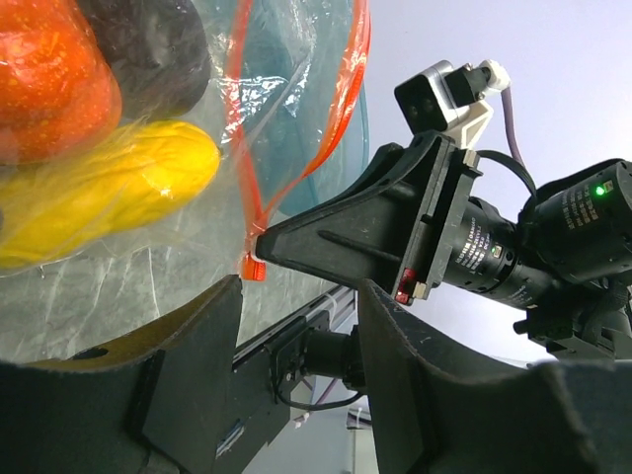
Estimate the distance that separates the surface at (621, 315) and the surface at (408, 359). Estimated: 9.7 inches.
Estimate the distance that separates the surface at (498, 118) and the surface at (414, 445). Estimated: 29.1 inches.
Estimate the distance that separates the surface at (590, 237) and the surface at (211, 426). Estimated: 8.2 inches.
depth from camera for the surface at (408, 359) 2.9 inches or so.
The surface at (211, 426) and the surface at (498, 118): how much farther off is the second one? Roughly 22.8 inches.
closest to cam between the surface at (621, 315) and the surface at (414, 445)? Looks like the surface at (414, 445).
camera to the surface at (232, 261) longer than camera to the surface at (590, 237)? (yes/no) yes
